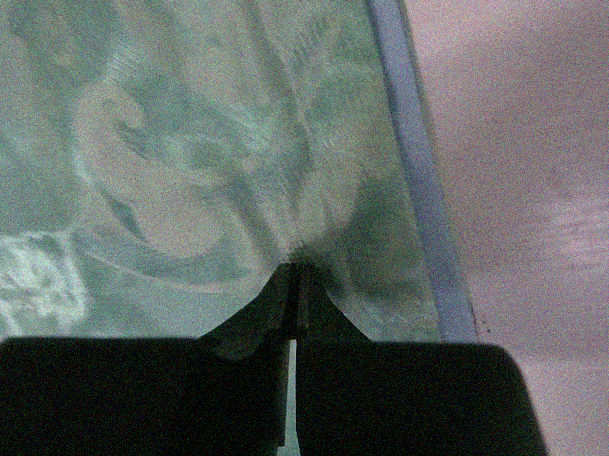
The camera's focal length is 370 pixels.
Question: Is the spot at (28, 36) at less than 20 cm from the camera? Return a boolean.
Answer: True

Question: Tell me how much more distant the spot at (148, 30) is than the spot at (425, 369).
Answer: 8.9 cm

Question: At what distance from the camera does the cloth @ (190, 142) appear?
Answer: 12.8 cm

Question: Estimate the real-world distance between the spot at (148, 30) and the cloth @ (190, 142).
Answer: 3.8 cm

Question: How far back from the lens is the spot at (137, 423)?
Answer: 2.9 cm

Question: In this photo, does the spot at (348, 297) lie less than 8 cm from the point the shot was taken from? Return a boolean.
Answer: False

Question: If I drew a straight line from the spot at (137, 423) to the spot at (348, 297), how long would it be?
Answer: 10.8 cm

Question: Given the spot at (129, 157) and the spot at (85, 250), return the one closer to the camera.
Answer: The spot at (129, 157)

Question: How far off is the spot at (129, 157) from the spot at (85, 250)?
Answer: 6.1 cm

